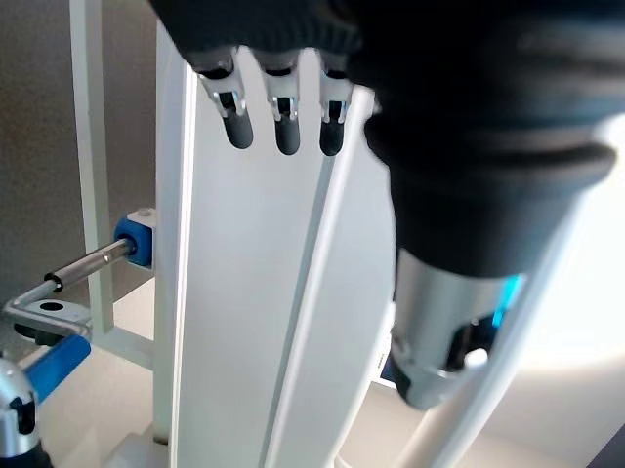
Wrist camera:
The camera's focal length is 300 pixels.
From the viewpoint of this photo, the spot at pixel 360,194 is 0.231 m away.
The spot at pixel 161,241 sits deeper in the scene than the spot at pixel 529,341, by 0.141 m.
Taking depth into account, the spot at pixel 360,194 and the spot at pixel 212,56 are 0.151 m apart.
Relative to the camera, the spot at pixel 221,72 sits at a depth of 0.118 m.
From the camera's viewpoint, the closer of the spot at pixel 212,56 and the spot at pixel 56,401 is the spot at pixel 212,56.
